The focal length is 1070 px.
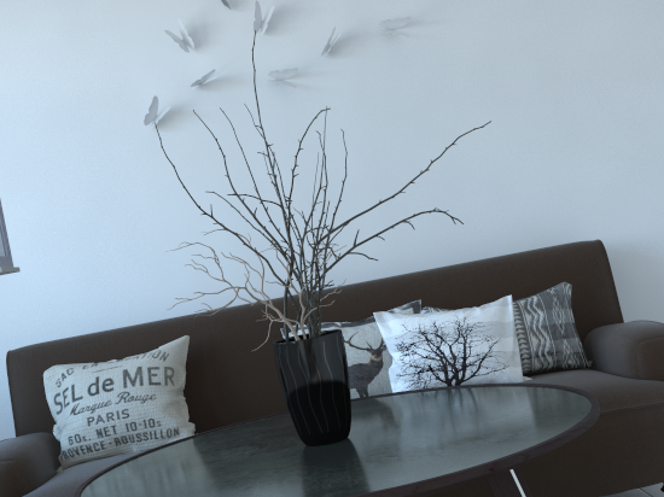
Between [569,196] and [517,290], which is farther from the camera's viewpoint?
[569,196]

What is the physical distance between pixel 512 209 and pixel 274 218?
880mm

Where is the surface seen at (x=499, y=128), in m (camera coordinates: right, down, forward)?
(0.61, -0.44, 4.00)

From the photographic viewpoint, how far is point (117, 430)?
3.42 meters

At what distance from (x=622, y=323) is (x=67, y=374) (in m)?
1.85

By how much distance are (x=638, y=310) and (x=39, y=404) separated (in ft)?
7.22

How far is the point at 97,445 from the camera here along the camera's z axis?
11.2 ft

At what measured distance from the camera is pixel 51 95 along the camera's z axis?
12.9 feet

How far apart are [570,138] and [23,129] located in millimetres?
2020

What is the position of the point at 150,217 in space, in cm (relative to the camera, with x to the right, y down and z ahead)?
(-67, -11, 394)

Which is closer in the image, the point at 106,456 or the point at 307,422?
the point at 307,422

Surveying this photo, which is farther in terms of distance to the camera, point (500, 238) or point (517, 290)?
point (500, 238)

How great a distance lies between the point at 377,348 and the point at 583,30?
147 cm

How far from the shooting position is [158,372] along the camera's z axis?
3.51m

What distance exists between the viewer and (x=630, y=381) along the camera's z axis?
10.3ft

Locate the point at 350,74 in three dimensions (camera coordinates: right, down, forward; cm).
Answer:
(7, -64, 398)

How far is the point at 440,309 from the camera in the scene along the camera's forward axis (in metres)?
3.62

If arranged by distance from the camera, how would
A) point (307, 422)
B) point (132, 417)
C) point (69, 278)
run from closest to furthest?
point (307, 422) < point (132, 417) < point (69, 278)

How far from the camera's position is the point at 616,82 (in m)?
4.02

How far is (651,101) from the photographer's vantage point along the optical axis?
4.03 metres

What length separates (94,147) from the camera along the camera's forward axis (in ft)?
12.9

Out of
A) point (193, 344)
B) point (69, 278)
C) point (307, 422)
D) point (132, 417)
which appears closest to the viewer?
point (307, 422)

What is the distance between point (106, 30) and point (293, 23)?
690 mm
